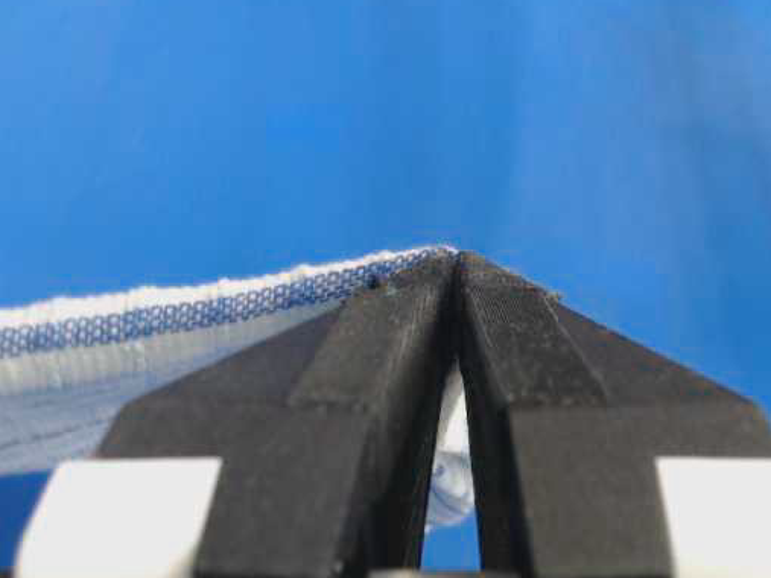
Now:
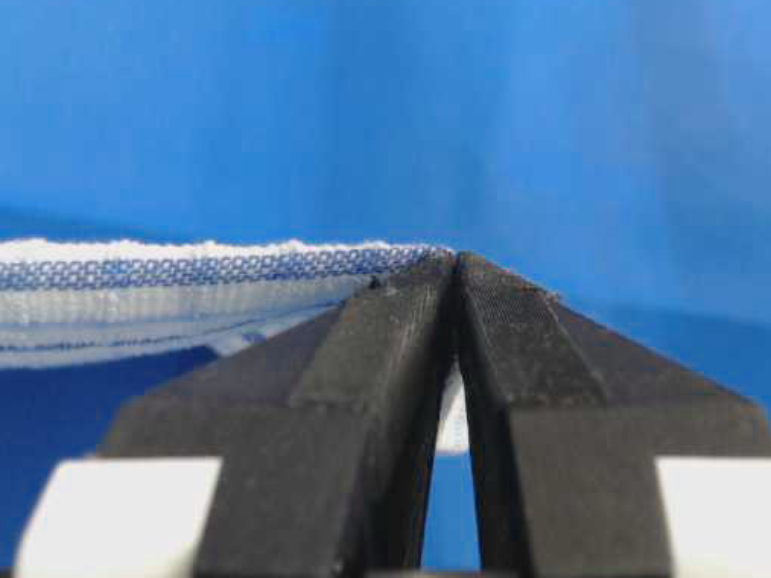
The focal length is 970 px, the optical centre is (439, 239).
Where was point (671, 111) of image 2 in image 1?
[670, 190]
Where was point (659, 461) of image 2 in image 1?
on the gripper
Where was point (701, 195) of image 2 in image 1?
[699, 274]
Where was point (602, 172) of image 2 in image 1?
[603, 255]
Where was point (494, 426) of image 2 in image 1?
on the gripper
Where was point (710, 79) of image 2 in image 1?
[709, 155]
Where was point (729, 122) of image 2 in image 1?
[726, 198]
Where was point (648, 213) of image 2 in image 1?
[647, 294]
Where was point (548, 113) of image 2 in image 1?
[551, 197]
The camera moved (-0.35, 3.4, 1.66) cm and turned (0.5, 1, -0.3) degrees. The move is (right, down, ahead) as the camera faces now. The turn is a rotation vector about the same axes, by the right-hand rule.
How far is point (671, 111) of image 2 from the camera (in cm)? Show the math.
Match in image 1: (670, 190)
Lens distortion: small
With the camera's turn undone = (670, 190) rotated by (-0.5, -1, 0.3) degrees = (652, 200)
Disparity in y = 200 − 111 = 89 px
Pixels from centre = 200 − 239 = -39 px
Depth = (focal length × move down − pixels from centre × move ahead) ÷ disparity = (970 × 3.4 − (-39) × 1.66) ÷ 89 = (3298 − (-64.74)) ÷ 89 = 3362.74 ÷ 89 = 37.8 cm
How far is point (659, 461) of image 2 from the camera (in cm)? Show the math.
Match in image 1: it moves with the camera, so can't triangulate
Depth ≈ 8.5 cm
